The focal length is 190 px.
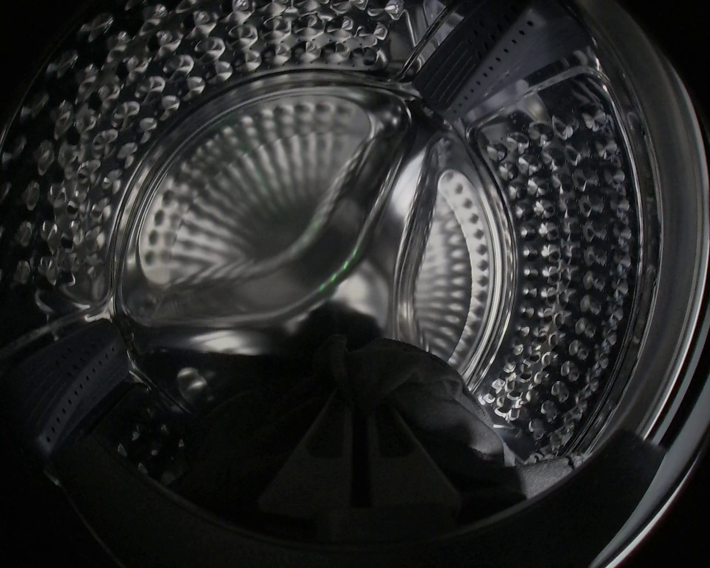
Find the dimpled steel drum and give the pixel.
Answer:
(569,244)

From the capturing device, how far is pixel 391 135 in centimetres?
16.3

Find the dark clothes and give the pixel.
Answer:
(415,398)

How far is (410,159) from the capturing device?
167mm
